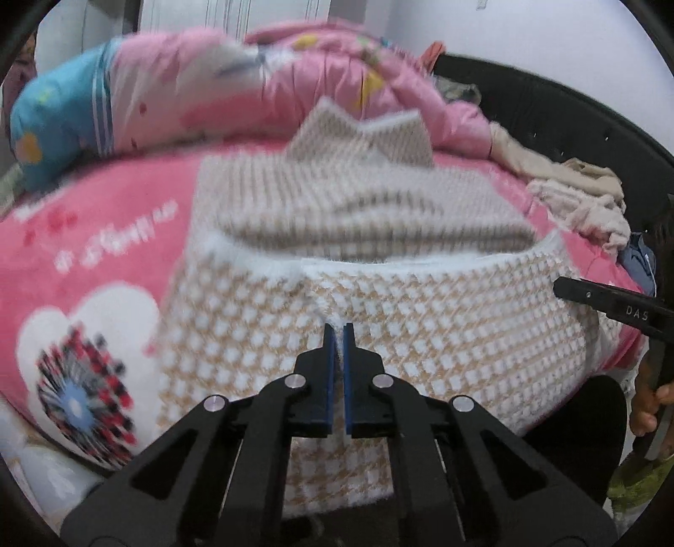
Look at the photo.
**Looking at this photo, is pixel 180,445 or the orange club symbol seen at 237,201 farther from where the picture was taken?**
There isn't an orange club symbol in this view.

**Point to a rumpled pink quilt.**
295,84

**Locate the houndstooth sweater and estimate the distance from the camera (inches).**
421,337, 5.4 inches

